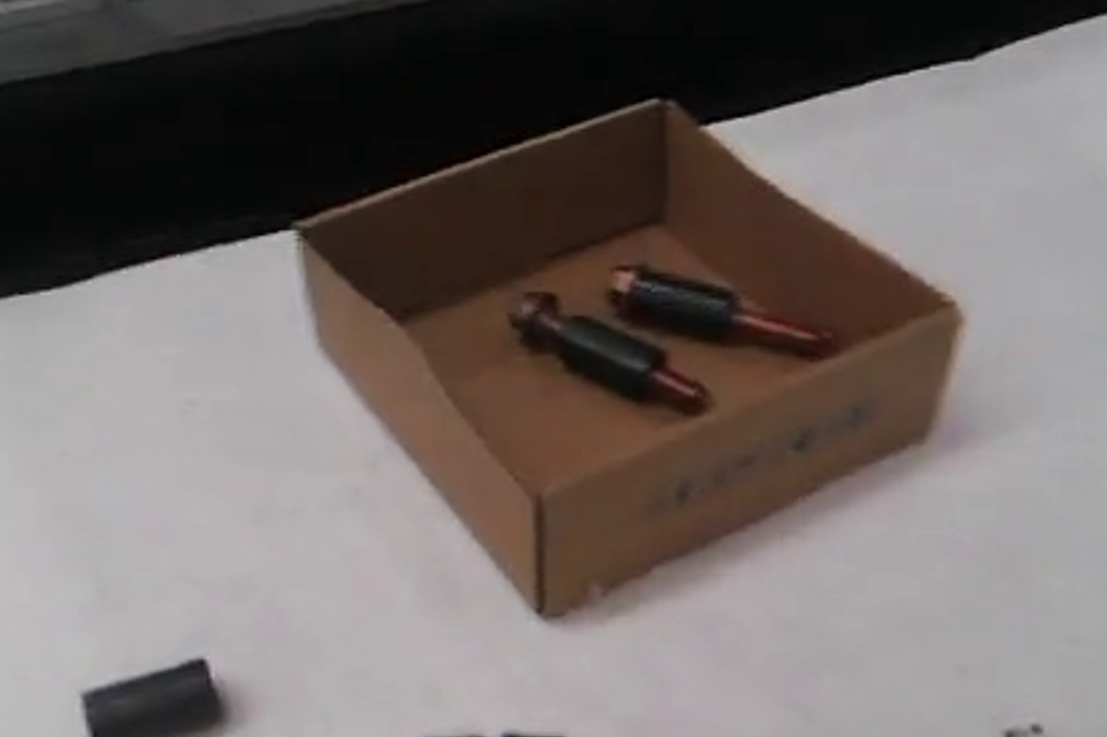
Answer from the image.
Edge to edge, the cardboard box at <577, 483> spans 0.16 m.
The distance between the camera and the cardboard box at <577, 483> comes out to 0.35 m.
